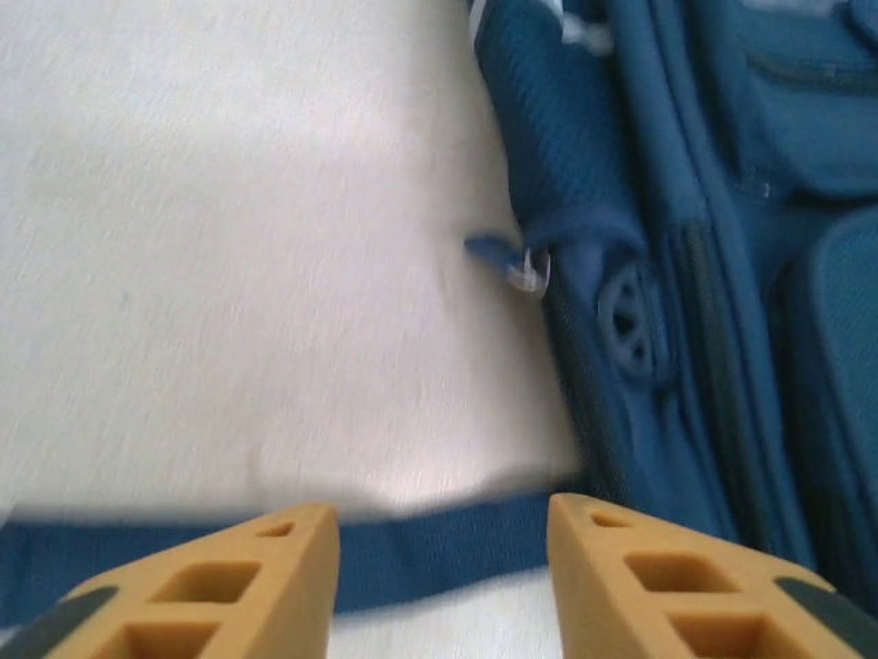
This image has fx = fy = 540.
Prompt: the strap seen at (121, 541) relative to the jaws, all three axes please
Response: Left 75 mm / down 29 mm / forward 20 mm

